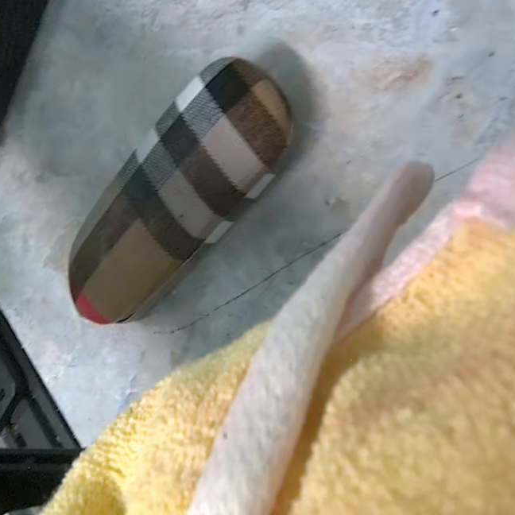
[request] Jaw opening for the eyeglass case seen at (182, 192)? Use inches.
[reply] 2.5 in
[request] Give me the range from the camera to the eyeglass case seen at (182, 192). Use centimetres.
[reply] 27.4 cm
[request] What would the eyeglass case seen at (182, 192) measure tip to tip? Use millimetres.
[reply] 162 mm
